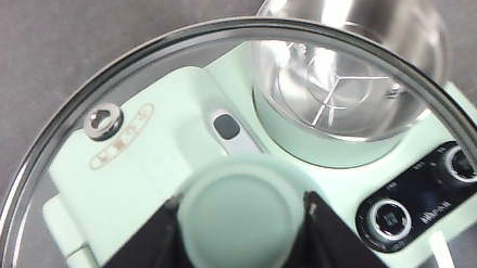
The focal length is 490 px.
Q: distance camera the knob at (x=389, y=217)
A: 40.0 cm
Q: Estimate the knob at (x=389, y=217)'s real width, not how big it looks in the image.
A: 3.4 cm
